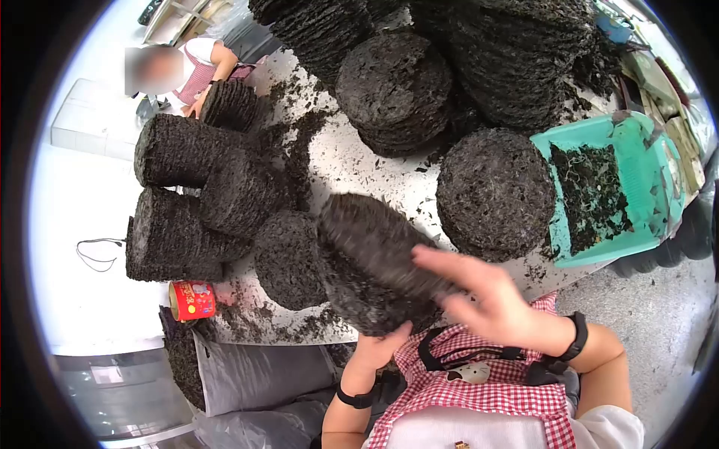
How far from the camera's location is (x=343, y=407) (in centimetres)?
28.7

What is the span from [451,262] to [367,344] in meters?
0.150

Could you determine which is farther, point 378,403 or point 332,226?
point 378,403

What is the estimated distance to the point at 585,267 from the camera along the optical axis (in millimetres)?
303

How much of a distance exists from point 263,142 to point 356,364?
665 millimetres

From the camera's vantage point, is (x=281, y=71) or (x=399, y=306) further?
(x=281, y=71)

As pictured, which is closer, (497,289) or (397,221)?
(497,289)

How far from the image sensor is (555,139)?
0.326 m

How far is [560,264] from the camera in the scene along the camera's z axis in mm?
323

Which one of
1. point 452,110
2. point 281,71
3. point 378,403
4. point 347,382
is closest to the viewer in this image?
point 347,382

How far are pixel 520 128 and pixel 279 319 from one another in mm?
731

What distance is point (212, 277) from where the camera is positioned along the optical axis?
25.35 inches

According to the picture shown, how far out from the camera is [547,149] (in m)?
0.332

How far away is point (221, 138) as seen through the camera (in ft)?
1.648

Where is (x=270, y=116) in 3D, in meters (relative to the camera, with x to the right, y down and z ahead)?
(-0.372, -0.386, 0.639)

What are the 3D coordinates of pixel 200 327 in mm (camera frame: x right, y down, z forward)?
(-792, 424, 711)

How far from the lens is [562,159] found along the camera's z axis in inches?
12.41

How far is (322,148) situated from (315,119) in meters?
0.097

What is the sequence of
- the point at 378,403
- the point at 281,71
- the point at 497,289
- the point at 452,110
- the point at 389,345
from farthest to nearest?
the point at 281,71 → the point at 452,110 → the point at 378,403 → the point at 389,345 → the point at 497,289

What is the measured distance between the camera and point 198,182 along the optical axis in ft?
1.536

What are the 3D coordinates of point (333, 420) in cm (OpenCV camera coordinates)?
(-7.9, 31.5, 28.2)

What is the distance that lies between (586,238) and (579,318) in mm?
193

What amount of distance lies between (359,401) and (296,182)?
50.4cm
